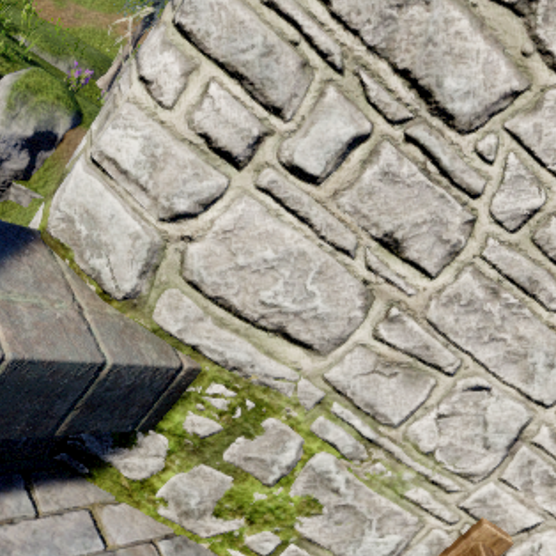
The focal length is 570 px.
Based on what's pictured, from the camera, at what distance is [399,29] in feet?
7.80

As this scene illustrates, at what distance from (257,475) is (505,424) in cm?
142

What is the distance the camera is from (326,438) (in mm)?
3108

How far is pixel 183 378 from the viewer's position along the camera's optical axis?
296 centimetres

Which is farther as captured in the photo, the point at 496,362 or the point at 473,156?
the point at 496,362

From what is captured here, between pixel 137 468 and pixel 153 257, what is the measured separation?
50.3 inches

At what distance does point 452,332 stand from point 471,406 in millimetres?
472

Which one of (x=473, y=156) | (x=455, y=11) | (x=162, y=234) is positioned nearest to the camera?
(x=455, y=11)

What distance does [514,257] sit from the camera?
2.67 metres

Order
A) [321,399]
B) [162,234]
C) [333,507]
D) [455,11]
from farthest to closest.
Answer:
[333,507]
[321,399]
[162,234]
[455,11]

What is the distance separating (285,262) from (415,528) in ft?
6.03

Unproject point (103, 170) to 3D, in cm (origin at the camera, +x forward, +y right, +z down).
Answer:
(282, -82, -51)

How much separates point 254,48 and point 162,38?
51 centimetres

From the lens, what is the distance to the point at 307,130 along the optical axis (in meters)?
2.55

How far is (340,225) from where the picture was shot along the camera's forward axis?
268 cm

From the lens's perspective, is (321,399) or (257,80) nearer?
(257,80)

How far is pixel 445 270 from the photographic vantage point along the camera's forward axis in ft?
8.93

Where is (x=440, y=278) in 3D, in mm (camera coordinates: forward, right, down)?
(2740, 809, 7)

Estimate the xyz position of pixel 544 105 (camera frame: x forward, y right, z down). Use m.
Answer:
(2.43, 1.18, -0.76)

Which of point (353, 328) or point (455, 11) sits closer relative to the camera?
point (455, 11)

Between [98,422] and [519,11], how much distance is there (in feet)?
8.72

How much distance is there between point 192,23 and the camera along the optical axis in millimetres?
2578

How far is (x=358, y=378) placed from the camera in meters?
2.96
